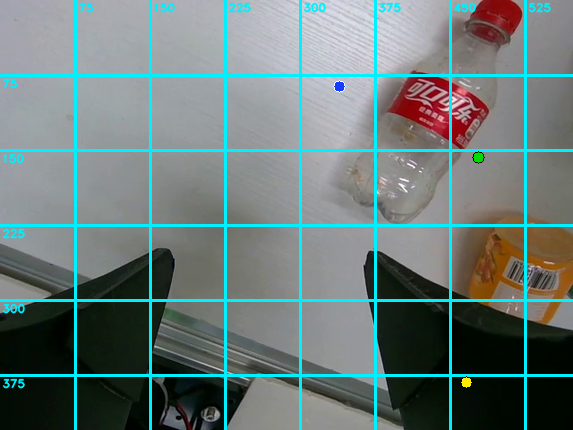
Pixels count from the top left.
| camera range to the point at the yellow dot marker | 0.069 m. |
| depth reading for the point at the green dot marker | 0.291 m. |
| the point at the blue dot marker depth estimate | 0.271 m. |
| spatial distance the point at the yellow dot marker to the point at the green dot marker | 0.270 m. |
